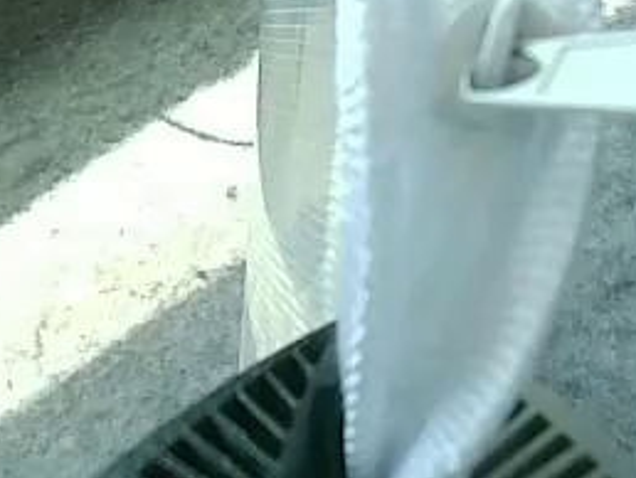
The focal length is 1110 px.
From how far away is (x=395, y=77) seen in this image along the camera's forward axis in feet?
0.348

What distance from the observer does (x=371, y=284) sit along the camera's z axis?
0.353 ft

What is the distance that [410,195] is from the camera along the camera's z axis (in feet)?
0.354

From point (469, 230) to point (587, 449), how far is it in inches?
0.95

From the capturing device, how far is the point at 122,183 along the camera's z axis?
370mm

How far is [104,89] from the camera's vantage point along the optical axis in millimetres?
402

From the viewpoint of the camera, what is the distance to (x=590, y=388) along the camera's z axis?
27.9 centimetres

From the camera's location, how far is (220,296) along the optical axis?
329mm

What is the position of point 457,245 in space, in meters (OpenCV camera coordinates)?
(0.014, 0.001, 0.111)

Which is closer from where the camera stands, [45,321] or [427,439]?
[427,439]

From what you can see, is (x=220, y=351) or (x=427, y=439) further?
(x=220, y=351)

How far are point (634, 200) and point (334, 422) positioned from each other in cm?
21.2

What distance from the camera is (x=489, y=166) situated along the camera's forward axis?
111mm

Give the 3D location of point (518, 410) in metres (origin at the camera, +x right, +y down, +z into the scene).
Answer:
(0.020, 0.017, 0.112)

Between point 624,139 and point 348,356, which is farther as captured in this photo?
point 624,139

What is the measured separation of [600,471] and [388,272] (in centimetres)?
2.7
